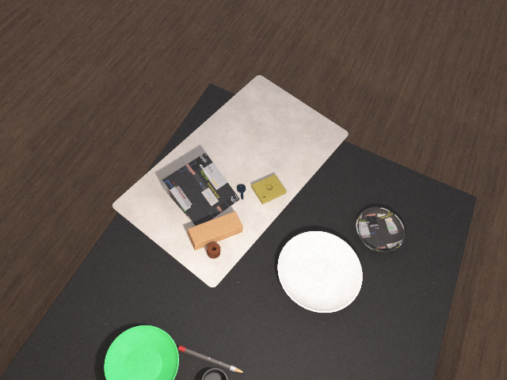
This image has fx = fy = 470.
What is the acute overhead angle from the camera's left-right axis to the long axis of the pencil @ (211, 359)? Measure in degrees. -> 19
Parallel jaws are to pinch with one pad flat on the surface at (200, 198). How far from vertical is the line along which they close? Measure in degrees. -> 17
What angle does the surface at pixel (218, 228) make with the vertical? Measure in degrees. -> 90
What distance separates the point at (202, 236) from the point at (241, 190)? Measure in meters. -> 0.16
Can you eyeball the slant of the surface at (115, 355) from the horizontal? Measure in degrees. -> 41
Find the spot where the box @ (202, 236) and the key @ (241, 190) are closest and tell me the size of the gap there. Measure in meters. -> 0.05
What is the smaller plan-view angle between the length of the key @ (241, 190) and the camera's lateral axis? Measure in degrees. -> 85
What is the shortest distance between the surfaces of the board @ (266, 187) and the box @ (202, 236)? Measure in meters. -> 0.07
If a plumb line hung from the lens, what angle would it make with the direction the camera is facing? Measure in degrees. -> 31
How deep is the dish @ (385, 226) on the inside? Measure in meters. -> 0.02
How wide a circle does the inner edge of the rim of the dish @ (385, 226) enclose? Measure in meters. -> 0.10
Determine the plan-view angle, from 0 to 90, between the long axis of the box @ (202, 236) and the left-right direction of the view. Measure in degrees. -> 26
